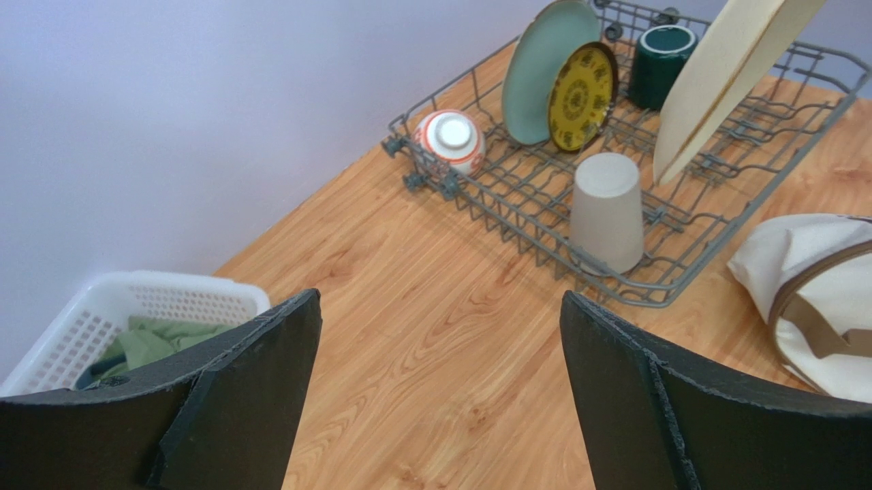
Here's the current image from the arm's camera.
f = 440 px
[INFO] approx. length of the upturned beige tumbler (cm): 13.0
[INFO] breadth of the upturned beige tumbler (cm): 7.1
